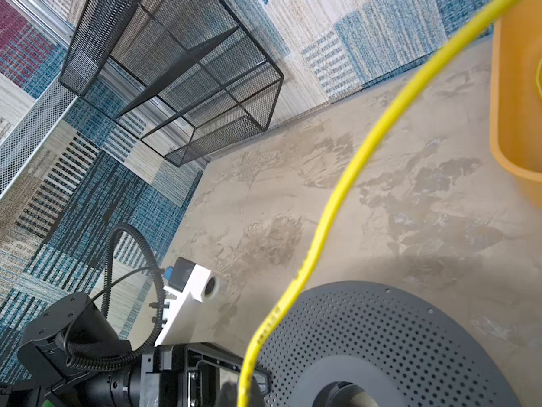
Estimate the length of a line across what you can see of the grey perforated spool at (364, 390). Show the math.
True size: about 16.7 cm
Opposite edges: (272, 390), (511, 390)
Apparent size = 511 - 272 = 239 px
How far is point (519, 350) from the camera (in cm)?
21.7
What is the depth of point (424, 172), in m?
0.342
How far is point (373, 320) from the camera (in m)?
0.234
